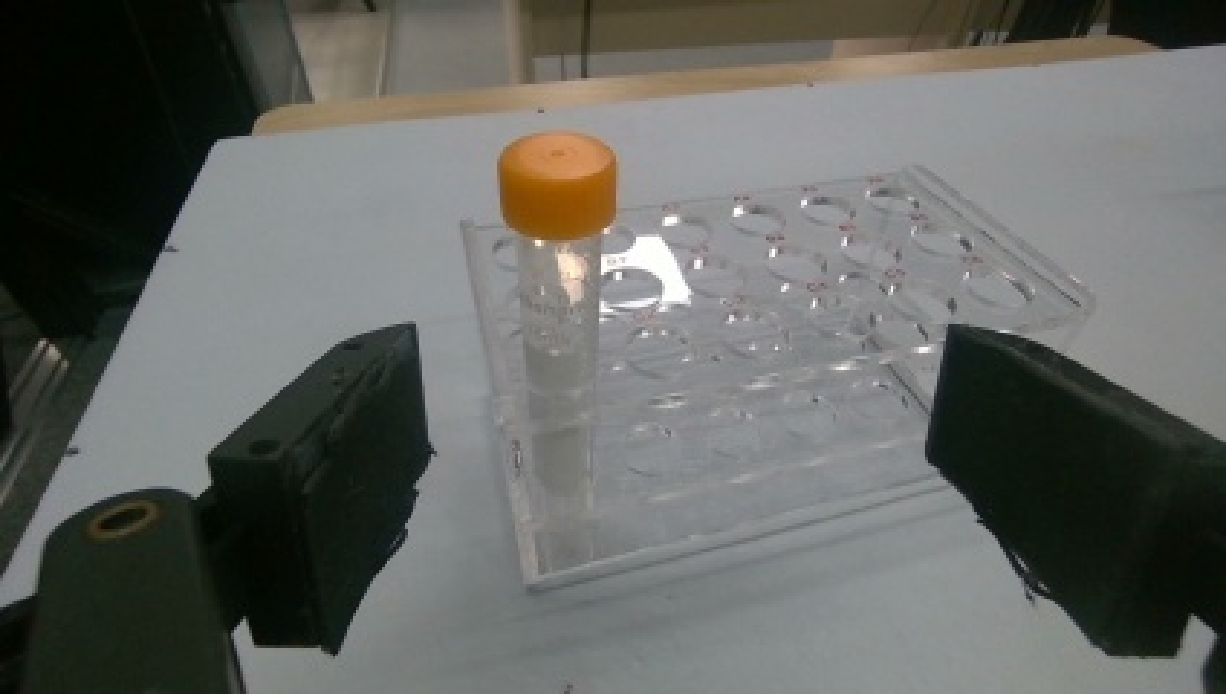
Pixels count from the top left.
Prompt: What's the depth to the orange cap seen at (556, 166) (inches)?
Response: 4.2 inches.

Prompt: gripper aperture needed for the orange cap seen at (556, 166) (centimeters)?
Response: 1.9 centimeters.

